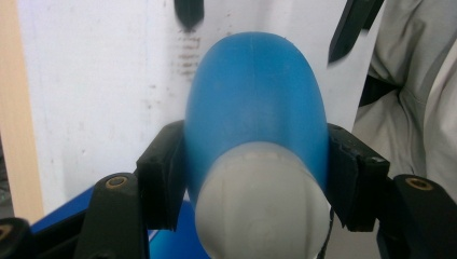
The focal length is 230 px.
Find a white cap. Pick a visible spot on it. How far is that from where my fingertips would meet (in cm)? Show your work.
Where the fingertips would meet: pixel (248, 145), depth ~ 11.4 cm
White cap: pixel (262, 218), depth ~ 5.8 cm
Forward = object depth - fingertip depth = 5.8 - 11.4 = -5.6 cm
Right of the fingertips ~ -0.1 cm
Down from the fingertips ~ 1.4 cm
Distance = sqrt(forward**2 + right**2 + down**2) = sqrt((-5.6)**2 + (-0.1)**2 + 1.4**2) = 5.8 cm
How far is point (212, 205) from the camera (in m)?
0.06
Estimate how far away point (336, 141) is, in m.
0.09
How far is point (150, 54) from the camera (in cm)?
33.0
